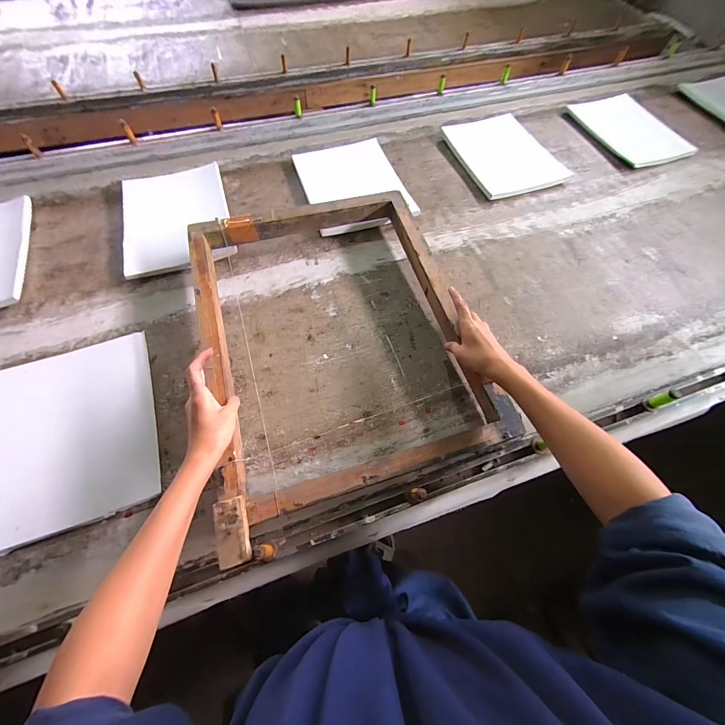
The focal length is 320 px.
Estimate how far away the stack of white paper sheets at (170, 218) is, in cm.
64.4
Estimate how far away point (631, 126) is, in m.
0.831
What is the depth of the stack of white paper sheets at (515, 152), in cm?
77.2
